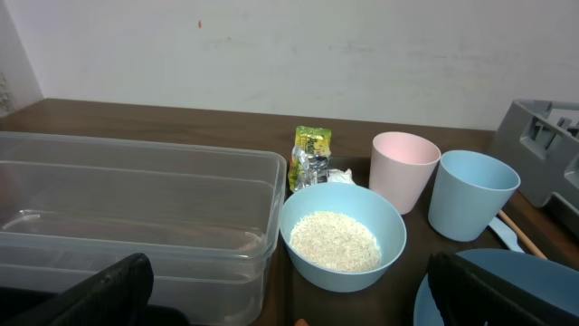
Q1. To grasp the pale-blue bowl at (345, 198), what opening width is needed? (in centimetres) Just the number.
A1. 12.0

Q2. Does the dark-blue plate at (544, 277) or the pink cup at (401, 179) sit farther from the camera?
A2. pink cup

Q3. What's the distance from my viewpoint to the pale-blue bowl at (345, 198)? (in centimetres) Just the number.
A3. 32.8

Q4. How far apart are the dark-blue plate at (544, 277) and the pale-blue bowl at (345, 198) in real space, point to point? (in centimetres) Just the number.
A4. 18.6

